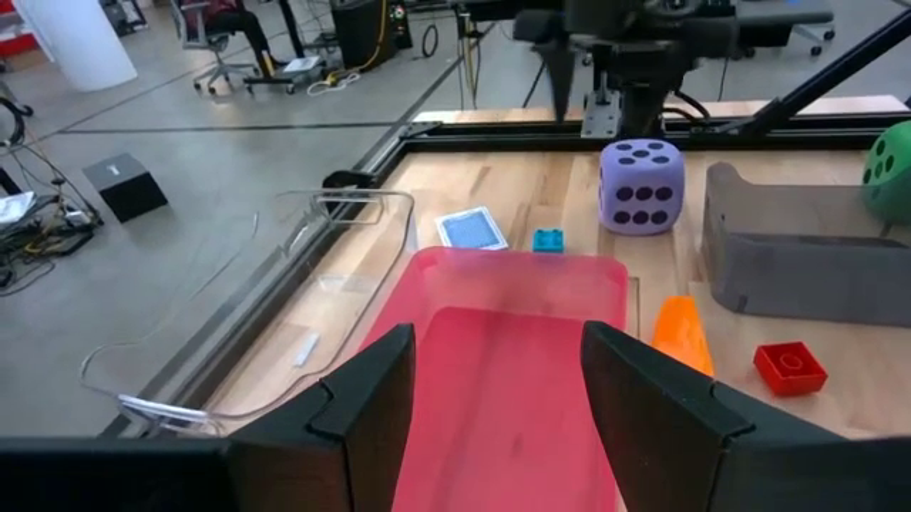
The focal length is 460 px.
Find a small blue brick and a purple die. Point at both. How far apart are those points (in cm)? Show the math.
Small blue brick: at (548, 236), depth ≈ 49.1 cm
Purple die: at (641, 191), depth ≈ 46.0 cm
Offset in the image plane ≈ 9.8 cm
Depth offset = 49.1 - 46.0 = 3.1 cm
Distance = sqrt(offset in the image plane^2 + depth offset^2) = sqrt(9.8^2 + 3.1^2) = 10.3 cm
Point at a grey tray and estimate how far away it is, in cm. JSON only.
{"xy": [807, 260], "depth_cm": 34.7}
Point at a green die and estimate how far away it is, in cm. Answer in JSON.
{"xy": [887, 169], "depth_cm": 45.4}
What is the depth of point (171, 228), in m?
2.547
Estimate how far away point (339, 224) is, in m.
0.596
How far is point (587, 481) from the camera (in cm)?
30.5
